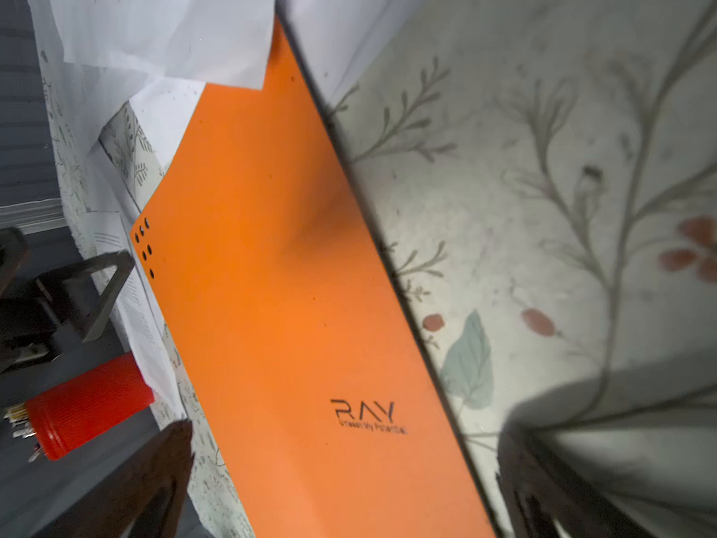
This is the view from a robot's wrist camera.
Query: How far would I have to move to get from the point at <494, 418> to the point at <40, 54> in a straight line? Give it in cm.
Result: approx 57.0 cm
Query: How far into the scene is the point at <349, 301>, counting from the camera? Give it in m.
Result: It's roughly 0.119 m from the lens.
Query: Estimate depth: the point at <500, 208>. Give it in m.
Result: Close to 0.079 m.
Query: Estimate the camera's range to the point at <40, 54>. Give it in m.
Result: 0.353 m, roughly.
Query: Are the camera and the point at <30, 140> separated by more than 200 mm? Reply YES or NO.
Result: YES.
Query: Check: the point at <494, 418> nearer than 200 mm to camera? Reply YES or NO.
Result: YES.
